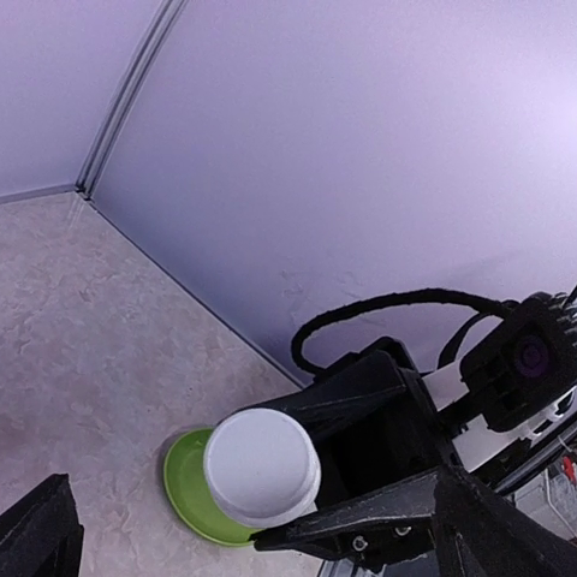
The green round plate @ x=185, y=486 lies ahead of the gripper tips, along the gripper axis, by 226 millimeters.
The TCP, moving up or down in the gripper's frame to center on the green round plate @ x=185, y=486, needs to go 292 millimeters down.
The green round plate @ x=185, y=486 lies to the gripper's left.
